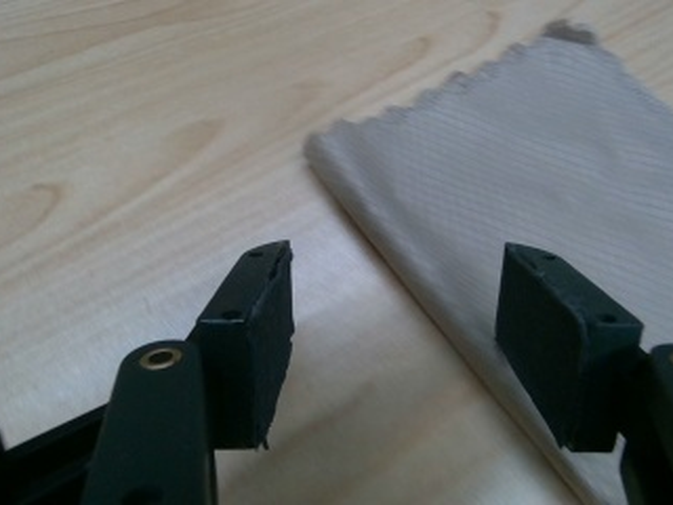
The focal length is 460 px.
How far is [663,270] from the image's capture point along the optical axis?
0.131 metres

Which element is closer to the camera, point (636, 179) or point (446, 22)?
point (636, 179)

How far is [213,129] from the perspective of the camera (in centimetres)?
14.5

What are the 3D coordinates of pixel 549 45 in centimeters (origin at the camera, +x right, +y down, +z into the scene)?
(8.1, -7.9, 16.9)

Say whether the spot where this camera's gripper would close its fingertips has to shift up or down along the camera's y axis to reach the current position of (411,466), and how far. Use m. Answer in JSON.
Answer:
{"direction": "down", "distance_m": 0.044}

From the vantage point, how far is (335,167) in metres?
0.141

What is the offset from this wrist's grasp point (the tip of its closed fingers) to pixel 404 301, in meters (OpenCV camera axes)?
(0.005, 0.007, 0.011)

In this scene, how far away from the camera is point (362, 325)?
0.393 ft

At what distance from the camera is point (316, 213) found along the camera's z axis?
0.438ft

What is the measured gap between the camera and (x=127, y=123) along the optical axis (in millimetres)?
144

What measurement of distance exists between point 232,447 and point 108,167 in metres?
0.099

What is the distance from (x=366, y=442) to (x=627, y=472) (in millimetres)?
57

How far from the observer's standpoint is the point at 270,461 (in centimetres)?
10.5

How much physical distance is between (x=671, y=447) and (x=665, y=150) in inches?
5.24

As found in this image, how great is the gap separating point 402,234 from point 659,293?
0.076 m

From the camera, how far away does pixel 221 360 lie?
0.233ft

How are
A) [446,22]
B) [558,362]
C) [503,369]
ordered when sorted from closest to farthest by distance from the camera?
[558,362], [503,369], [446,22]

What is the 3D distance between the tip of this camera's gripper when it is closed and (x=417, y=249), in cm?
2.1

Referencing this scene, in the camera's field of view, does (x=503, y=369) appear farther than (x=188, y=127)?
No

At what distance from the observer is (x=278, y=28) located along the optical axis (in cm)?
16.6

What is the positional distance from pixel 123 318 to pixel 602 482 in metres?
0.116

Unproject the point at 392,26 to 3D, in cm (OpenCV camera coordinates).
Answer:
(2.1, -8.5, 17.0)

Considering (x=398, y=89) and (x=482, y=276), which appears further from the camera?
(x=398, y=89)

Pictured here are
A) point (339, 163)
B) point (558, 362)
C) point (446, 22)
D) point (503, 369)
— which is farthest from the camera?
point (446, 22)

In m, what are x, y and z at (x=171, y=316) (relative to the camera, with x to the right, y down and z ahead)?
(-0.043, 0.017, 0.119)

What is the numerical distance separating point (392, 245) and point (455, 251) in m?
0.018

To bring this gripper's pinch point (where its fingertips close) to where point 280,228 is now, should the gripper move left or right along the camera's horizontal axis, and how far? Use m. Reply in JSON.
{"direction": "left", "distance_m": 0.030}
